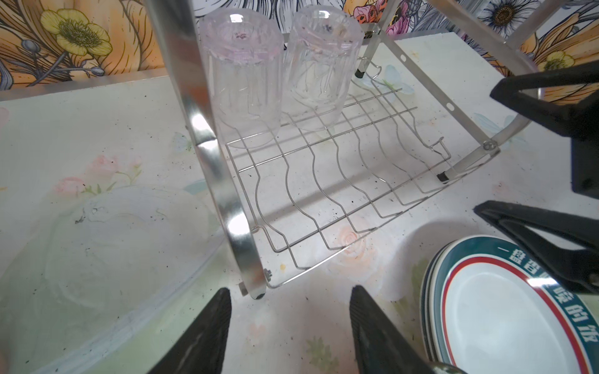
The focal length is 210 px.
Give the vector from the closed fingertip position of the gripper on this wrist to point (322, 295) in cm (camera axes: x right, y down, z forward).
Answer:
(3.3, 6.4, 12.9)

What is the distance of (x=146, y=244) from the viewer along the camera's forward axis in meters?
0.22

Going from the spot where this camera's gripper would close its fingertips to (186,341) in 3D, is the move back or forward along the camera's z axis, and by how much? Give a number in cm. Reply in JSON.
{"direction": "back", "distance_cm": 3.0}

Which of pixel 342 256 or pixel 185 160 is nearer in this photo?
pixel 342 256

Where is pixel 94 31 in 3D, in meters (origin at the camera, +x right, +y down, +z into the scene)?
(-0.264, -0.187, 0.281)

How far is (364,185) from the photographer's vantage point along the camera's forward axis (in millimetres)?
293

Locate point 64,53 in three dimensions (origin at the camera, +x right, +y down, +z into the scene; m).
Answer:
(-0.310, -0.161, 0.286)

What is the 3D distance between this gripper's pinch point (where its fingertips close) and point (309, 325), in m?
0.14

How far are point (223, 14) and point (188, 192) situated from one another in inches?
6.81

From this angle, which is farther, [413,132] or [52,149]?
[413,132]

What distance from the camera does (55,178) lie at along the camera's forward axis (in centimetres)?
23.0

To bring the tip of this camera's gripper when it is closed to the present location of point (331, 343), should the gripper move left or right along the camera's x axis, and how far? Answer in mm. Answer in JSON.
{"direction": "right", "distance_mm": 40}

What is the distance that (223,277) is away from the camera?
0.706 feet

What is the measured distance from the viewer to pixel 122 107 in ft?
0.94

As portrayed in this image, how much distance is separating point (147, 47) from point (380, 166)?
1.289 feet

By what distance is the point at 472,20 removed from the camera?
23.6cm

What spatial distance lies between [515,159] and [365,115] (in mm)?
286

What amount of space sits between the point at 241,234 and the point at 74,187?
0.25 metres

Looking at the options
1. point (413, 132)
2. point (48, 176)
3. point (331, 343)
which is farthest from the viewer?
point (413, 132)

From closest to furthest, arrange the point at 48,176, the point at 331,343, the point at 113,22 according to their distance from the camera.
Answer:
the point at 331,343
the point at 48,176
the point at 113,22

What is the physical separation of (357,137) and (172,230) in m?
0.28

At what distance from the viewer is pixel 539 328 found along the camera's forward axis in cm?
24.0

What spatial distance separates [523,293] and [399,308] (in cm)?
15.0

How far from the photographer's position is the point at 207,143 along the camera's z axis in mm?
101

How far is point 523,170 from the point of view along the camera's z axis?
0.37 meters

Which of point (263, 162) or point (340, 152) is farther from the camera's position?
point (340, 152)

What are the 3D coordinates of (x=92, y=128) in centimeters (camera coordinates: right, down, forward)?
(-25.1, -6.0, 26.4)
